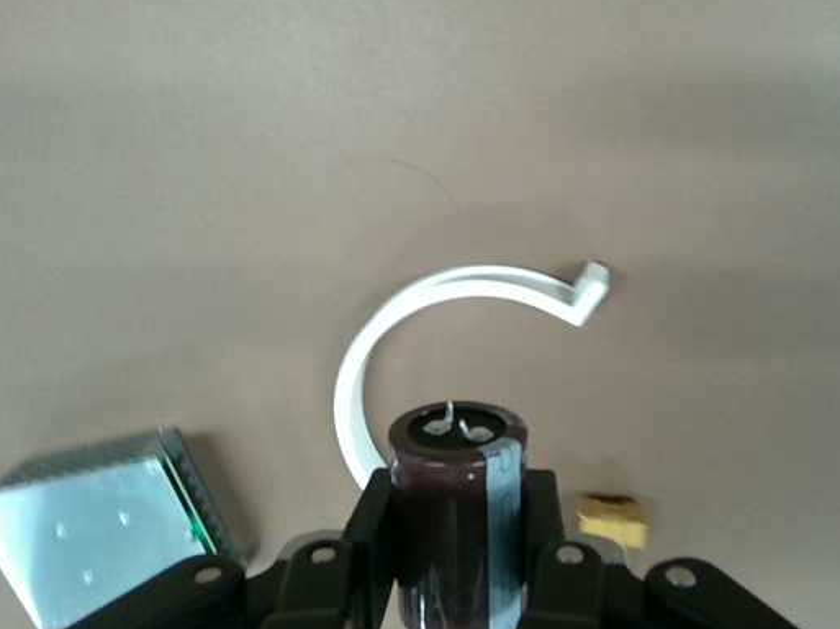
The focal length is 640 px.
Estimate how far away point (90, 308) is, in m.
0.351
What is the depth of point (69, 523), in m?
0.353
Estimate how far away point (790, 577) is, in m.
0.372
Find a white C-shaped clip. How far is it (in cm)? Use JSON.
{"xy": [424, 292], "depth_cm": 30.8}
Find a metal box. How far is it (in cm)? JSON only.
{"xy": [95, 518], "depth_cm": 35.0}
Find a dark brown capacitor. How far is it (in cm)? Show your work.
Pixel: (456, 526)
Opposite edges: (393, 525), (521, 525)
Size in pixels = 521 - 393 = 128 px
Real size ≈ 2.9 cm
Depth = focal length * real size / size in pixels = 640 * 2.9 / 128 = 14.5 cm
